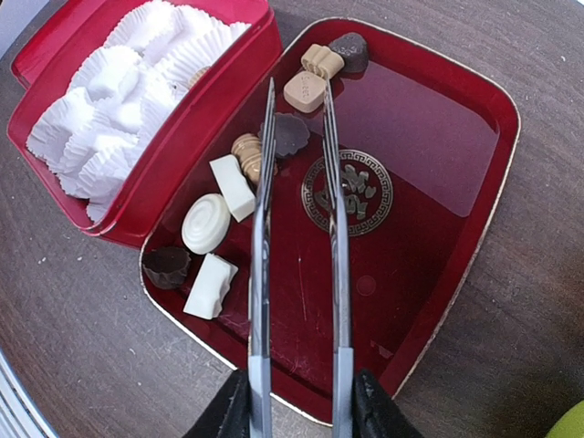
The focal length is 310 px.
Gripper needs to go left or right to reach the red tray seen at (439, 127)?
Easy: right.
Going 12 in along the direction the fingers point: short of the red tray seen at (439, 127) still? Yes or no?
No
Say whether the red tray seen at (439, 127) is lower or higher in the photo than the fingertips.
The red tray seen at (439, 127) is higher in the photo.
